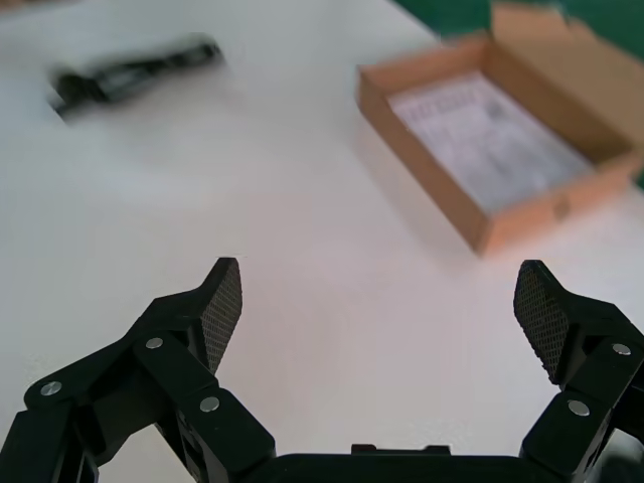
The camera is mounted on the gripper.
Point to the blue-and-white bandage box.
I can't answer that: there isn't a blue-and-white bandage box in the photo.
